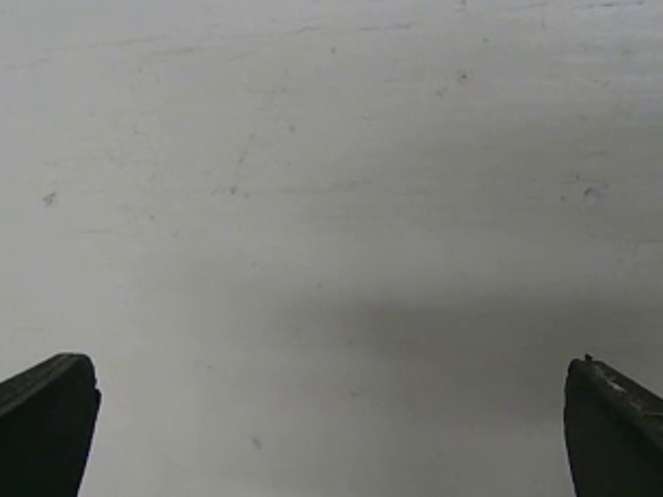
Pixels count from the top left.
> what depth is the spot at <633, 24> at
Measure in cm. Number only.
19
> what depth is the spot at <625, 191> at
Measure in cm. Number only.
20
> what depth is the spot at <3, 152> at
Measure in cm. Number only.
28
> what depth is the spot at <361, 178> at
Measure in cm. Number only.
23
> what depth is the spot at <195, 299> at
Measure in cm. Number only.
27
